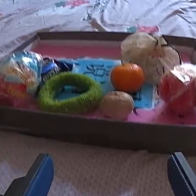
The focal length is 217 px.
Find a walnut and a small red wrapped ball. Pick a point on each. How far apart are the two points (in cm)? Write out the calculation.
Walnut: at (117, 104), depth: about 21.8 cm
Small red wrapped ball: at (182, 86), depth: about 19.8 cm
Gap across the image: about 6.4 cm
Depth gap = 21.8 - 19.8 = 2.0 cm
Total distance = sqrt(gap across the image^2 + depth gap^2) = sqrt(6.4^2 + 2.0^2) = 6.7 cm
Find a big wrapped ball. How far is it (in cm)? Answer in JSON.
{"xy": [15, 78], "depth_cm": 21.3}
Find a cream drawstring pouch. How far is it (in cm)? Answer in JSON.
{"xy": [149, 53], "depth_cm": 29.3}
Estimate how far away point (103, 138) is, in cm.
20.5
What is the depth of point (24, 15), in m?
0.574
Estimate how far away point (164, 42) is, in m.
0.308
